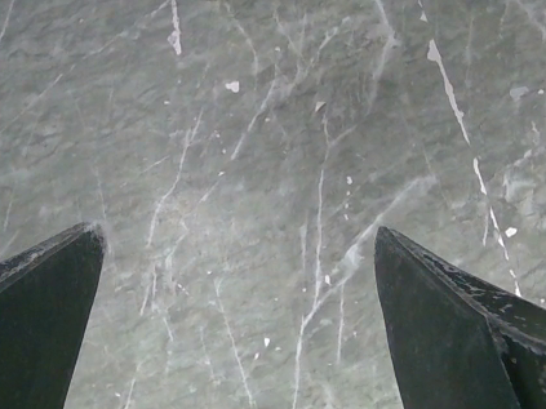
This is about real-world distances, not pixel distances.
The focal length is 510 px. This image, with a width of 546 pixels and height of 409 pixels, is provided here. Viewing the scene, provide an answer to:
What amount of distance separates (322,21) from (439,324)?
398 mm

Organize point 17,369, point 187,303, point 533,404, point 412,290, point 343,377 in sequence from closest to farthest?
point 533,404 < point 17,369 < point 412,290 < point 343,377 < point 187,303

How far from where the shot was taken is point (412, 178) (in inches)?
16.20

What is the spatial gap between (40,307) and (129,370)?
0.317 meters

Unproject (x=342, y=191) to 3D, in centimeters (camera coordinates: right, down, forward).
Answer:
(5.7, -1.1, 41.7)

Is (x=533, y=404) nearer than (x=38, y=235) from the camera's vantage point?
Yes

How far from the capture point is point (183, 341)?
40.6 cm

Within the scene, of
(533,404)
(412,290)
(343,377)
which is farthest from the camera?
(343,377)

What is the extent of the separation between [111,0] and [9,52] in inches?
4.61

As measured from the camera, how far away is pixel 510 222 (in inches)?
15.49

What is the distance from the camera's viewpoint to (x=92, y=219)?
440 millimetres

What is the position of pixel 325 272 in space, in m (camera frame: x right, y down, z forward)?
(0.041, 0.054, 0.403)

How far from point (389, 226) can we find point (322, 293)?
0.075 meters

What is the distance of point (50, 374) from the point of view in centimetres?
12.1

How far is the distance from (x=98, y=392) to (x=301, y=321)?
6.76 inches

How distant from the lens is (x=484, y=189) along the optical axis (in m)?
0.402

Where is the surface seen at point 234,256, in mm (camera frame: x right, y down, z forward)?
(-32, 42, 416)

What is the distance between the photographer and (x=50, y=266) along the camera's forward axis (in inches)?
4.76

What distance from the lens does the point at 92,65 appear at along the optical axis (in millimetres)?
479

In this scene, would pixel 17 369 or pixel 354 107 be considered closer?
pixel 17 369

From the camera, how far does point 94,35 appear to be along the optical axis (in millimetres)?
487

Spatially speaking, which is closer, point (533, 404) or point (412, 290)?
point (533, 404)

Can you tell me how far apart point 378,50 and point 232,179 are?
172 mm
